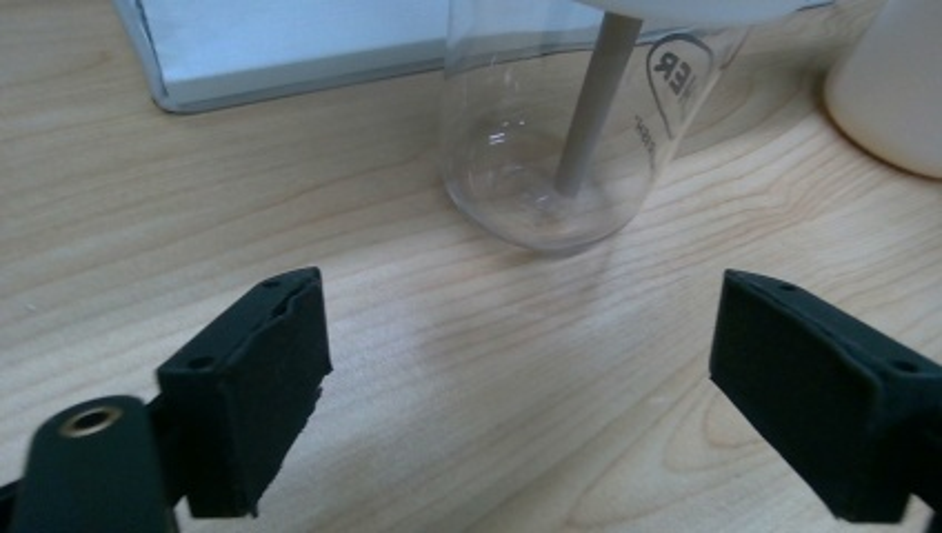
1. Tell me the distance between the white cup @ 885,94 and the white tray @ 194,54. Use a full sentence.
The estimated distance from the white tray @ 194,54 to the white cup @ 885,94 is 0.285 m.
